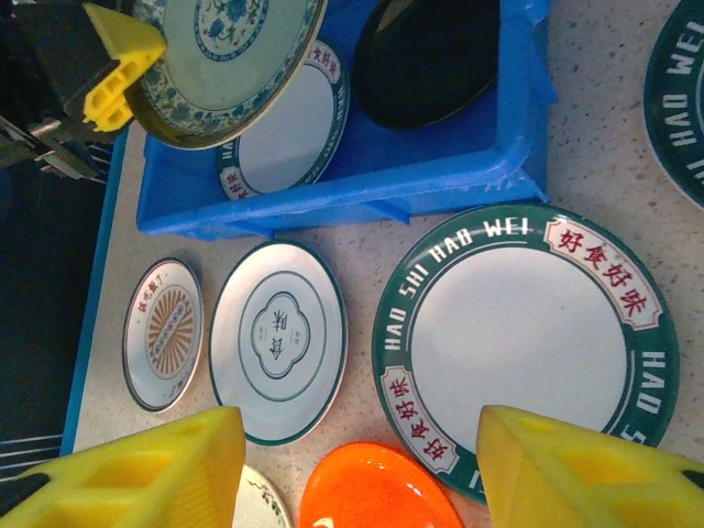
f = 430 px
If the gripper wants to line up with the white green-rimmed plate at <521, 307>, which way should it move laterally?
right
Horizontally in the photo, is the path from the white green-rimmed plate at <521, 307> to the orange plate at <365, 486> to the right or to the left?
left
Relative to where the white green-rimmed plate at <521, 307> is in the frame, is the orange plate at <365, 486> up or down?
down
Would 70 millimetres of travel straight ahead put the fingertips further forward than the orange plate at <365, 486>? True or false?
False.
